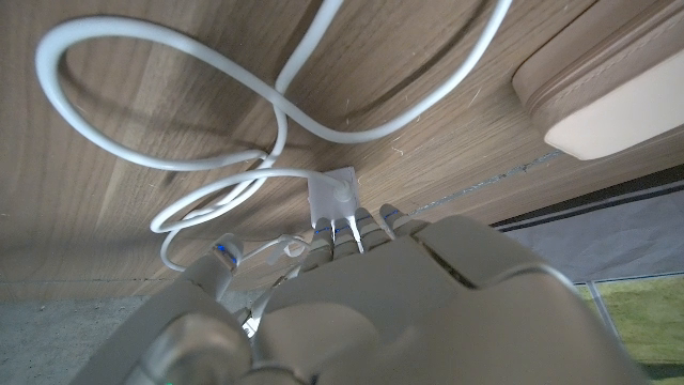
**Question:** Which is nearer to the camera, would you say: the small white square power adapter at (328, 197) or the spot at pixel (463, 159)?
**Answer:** small white square power adapter at (328, 197)

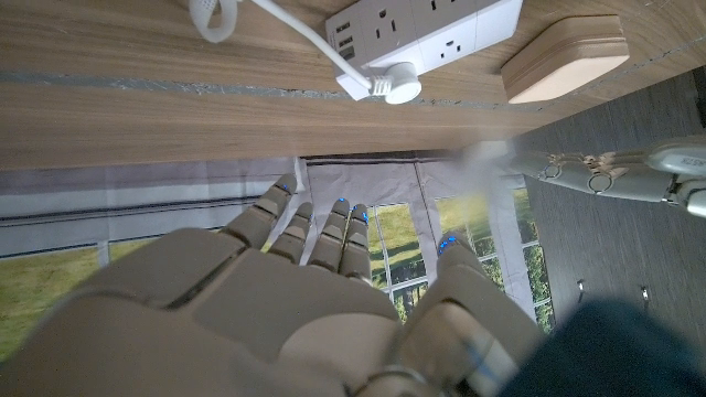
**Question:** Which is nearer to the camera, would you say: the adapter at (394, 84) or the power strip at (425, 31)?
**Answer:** power strip

